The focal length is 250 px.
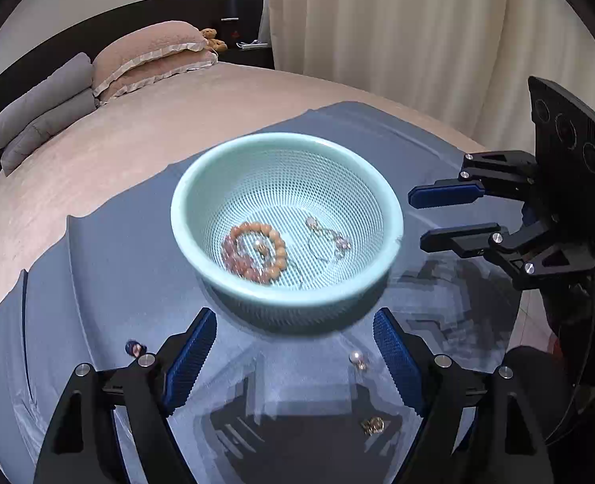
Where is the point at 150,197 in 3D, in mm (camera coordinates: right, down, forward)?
(-199, -61, 287)

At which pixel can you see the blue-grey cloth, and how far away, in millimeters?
(95, 274), 203 millimeters

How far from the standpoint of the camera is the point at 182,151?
0.37m

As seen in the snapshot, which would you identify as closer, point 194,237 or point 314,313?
point 194,237

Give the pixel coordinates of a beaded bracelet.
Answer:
(254, 250)

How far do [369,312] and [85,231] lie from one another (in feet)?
1.19

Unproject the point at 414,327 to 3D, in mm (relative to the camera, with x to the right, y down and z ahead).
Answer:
(112, 81, 205)

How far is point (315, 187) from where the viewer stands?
0.965ft

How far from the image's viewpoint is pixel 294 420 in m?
0.15

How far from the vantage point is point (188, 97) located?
585 mm

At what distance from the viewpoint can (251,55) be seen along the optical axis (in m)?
1.21

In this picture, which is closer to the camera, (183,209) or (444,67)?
(183,209)

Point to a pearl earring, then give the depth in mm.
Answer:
(358, 358), 186 mm

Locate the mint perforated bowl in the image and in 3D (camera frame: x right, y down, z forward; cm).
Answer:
[286, 147], at (-1.2, -10.9, 26.8)

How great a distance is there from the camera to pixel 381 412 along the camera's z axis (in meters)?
0.16

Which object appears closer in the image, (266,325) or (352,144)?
(266,325)

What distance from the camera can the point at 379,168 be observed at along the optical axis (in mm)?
364

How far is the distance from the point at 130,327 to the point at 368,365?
0.713 ft

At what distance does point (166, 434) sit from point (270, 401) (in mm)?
140

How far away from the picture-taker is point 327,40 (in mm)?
968

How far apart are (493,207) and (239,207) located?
42.5 centimetres
